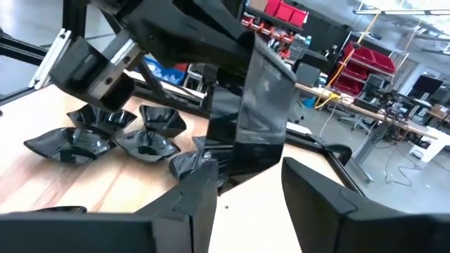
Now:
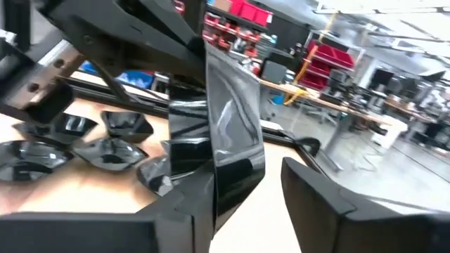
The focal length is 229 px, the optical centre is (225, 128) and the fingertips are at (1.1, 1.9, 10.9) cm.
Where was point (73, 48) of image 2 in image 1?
[138, 46]
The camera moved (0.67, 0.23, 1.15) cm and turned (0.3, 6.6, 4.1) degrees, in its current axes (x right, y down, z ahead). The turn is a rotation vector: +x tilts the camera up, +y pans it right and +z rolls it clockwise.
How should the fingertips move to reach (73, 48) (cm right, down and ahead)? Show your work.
Same point in image 1: (138, 46)
Lens distortion: too large to triangulate
Depth ≈ 14.0 cm
Right of the camera ≈ -9.5 cm
Down from the camera ≈ -4.9 cm
From the fingertips = (right, down, depth) − fingertips = (-9.5, -4.9, 14.0) − (1.1, 1.9, 10.9) = (-10.6, -6.8, 3.1) cm
Would the fingertips close on that exact spot? no
